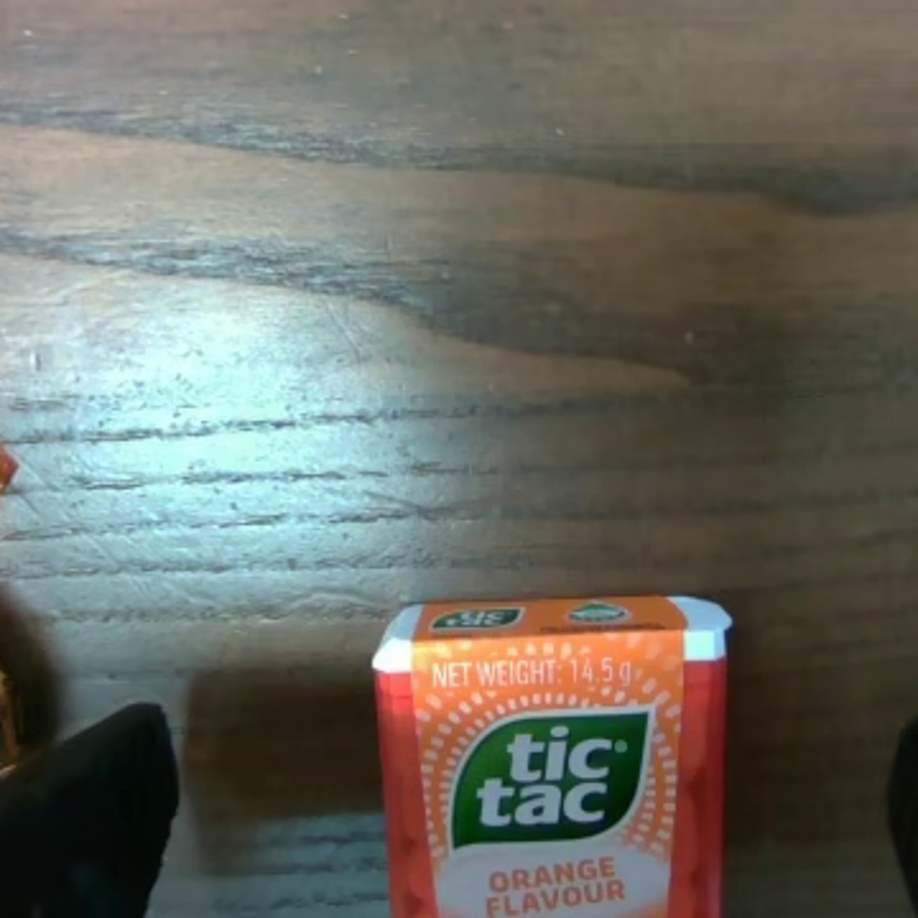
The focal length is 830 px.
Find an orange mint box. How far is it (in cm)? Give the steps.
Pixel: (552, 697)
Edges: (383, 757), (722, 757)
Size in the image = 722 - 383 = 339 px
True size ~ 3.6 cm
Distance from the camera = focal length * true size / size in the image = 830 * 3.6 / 339 = 8.8 cm
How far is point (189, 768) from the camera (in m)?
0.104
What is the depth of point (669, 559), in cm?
10.4
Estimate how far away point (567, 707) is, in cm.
8.7
